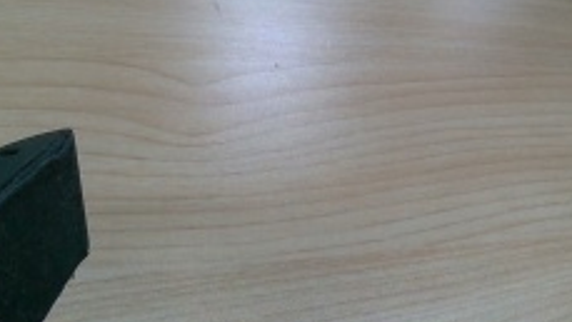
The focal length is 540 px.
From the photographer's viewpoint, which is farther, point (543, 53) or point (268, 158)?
point (543, 53)

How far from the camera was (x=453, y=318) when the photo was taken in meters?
0.146

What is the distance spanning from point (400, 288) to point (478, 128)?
84 millimetres

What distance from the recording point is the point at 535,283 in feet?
0.523

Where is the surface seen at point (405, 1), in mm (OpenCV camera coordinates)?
(60, -80, 266)

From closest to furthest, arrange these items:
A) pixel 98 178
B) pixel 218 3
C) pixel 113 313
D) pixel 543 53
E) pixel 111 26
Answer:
pixel 113 313 → pixel 98 178 → pixel 111 26 → pixel 218 3 → pixel 543 53

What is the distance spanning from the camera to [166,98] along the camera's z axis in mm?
187

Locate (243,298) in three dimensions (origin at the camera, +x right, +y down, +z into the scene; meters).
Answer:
(-0.011, 0.035, 0.140)

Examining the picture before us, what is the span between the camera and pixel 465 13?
268mm

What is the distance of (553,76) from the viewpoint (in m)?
0.242

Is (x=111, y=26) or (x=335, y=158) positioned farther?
(x=111, y=26)

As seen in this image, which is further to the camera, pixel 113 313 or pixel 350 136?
pixel 350 136

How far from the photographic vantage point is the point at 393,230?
164 mm

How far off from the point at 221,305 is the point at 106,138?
67 millimetres

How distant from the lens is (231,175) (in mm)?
167

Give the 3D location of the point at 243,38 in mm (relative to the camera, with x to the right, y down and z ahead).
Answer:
(-17, -50, 219)

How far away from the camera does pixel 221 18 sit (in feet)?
0.739

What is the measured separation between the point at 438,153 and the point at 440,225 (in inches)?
1.31

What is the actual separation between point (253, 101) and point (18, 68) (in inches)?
3.17

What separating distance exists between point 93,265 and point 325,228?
0.065m

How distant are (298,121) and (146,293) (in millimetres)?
82

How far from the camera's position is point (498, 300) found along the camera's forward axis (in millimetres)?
153

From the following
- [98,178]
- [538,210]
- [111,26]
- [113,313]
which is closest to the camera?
[113,313]
